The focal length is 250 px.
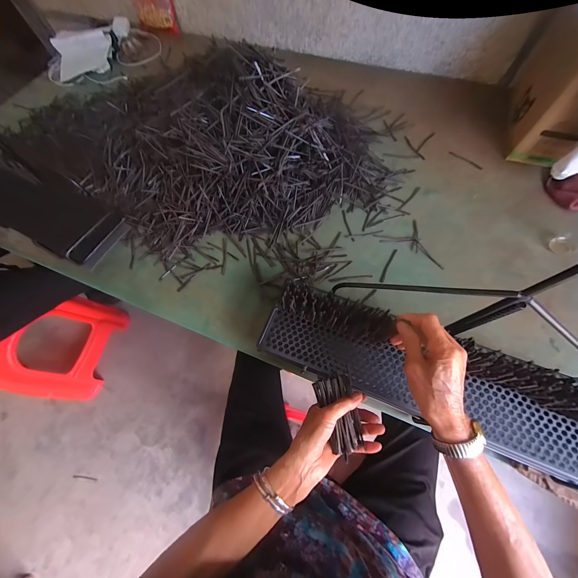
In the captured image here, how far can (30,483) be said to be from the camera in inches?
38.14

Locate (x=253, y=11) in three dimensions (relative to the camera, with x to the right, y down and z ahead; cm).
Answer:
(-12.1, -94.9, 84.1)

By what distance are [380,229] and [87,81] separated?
3.694ft

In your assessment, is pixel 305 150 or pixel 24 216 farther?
pixel 24 216

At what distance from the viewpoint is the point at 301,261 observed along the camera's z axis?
582mm

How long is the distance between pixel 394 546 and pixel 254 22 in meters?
1.455

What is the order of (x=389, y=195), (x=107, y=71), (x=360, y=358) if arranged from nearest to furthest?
(x=360, y=358) → (x=389, y=195) → (x=107, y=71)

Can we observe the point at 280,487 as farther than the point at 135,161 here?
No

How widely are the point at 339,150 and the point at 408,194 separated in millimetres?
215

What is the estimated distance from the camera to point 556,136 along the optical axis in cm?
57.9

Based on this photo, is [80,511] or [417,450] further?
[80,511]

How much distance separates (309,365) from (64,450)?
124.7cm

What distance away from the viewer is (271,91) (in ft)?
1.750

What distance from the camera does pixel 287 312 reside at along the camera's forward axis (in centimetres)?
45.9

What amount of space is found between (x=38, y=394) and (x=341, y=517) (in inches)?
46.46

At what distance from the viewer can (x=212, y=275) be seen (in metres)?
0.585

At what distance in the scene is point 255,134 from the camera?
1.724ft

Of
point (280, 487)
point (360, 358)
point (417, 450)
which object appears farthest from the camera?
point (417, 450)

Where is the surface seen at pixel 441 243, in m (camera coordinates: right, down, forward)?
(0.370, -0.112, 0.597)

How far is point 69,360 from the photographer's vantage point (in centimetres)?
128.8

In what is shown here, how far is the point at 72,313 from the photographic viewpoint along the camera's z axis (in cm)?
94.9

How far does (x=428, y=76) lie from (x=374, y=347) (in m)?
0.971

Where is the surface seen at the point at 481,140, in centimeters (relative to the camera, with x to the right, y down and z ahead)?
(54.7, -42.2, 69.8)
